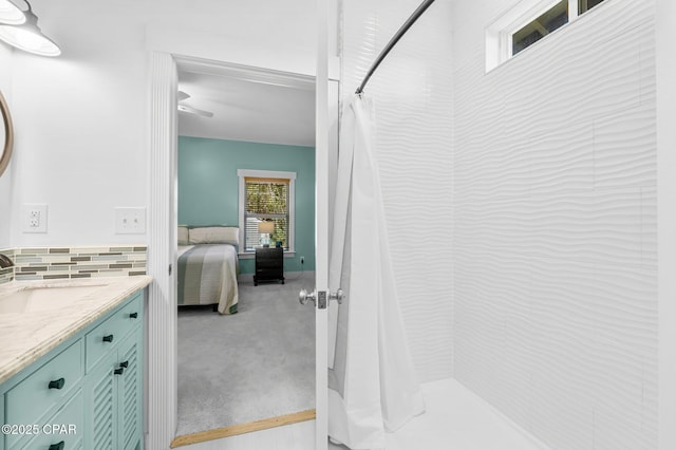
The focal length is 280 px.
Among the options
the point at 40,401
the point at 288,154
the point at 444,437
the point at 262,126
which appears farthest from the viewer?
the point at 288,154

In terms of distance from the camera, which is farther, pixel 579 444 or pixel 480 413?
pixel 480 413

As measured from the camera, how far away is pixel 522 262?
1.43m

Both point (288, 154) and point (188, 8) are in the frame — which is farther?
point (288, 154)

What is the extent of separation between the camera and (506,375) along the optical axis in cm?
151

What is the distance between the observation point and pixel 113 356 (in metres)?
1.04

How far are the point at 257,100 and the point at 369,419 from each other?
3.48 m

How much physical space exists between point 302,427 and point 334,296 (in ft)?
3.32

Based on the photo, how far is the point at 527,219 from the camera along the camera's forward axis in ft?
4.60

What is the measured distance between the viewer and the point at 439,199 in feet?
6.11

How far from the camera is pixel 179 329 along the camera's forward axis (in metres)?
2.99

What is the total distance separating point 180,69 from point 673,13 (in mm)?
1942

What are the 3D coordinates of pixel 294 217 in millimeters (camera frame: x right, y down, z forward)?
(-902, -163, 5750)

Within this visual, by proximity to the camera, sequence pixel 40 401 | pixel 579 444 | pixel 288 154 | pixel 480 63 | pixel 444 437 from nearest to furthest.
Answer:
pixel 40 401 → pixel 579 444 → pixel 444 437 → pixel 480 63 → pixel 288 154

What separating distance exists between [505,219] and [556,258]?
0.32m

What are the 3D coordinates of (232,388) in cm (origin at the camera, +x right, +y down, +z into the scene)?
(-73, 114, 195)

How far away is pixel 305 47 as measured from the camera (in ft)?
5.25

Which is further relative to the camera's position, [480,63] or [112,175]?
[480,63]

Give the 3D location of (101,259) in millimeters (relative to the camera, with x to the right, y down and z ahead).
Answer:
(-1155, 168, 1367)

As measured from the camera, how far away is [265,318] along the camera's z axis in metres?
3.37

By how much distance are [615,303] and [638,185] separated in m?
0.45

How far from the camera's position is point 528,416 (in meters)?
1.39

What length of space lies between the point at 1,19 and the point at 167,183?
31.9 inches
